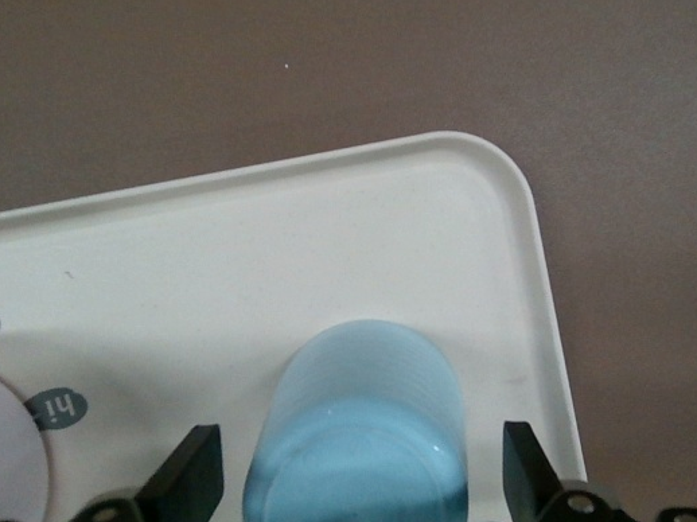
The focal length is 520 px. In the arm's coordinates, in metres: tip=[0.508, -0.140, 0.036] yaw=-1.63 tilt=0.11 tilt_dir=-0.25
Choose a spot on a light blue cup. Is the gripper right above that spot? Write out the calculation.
Light blue cup: pixel (358, 470)
Going straight down, the gripper lands at: (364, 437)
Error right in the picture ≈ 0.002 m
Error up in the picture ≈ 0.008 m, after correcting for the viewing angle (in raw pixels, the point is below the landing spot)
Picture right, in the arm's axes = (cos(yaw), sin(yaw)) = (cos(-1.63), sin(-1.63)) = (-0.059, -0.998)
Picture up, in the arm's axes = (-sin(yaw), cos(yaw)) = (0.998, -0.059)
Move = error right * picture right + error up * picture up = 0.002 * (-0.059, -0.998) + 0.008 * (0.998, -0.059) = (0.008, -0.002) m
Target = tip + move = (0.508, -0.140) + (0.008, -0.002) = (0.516, -0.142) m
Length of the move = sqrt(0.008^2 + (-0.002)^2) = 0.008 m
Lined up (within 0.02 m)? 0.008 < 0.02, so yes
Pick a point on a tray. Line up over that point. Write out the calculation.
Tray: pixel (158, 304)
Going straight down, the gripper lands at: (364, 437)
Error right in the picture ≈ -0.082 m
Error up in the picture ≈ 0.039 m
Picture right, in the arm's axes = (cos(yaw), sin(yaw)) = (cos(-1.63), sin(-1.63)) = (-0.059, -0.998)
Picture up, in the arm's axes = (-sin(yaw), cos(yaw)) = (0.998, -0.059)
Move = error right * picture right + error up * picture up = -0.082 * (-0.059, -0.998) + 0.039 * (0.998, -0.059) = (0.044, 0.080) m
Target = tip + move = (0.508, -0.140) + (0.044, 0.080) = (0.552, -0.060) m
Length of the move = sqrt(0.044^2 + 0.080^2) = 0.091 m
Already lined up (within 0.02 m)? 0.091 >= 0.02, so no
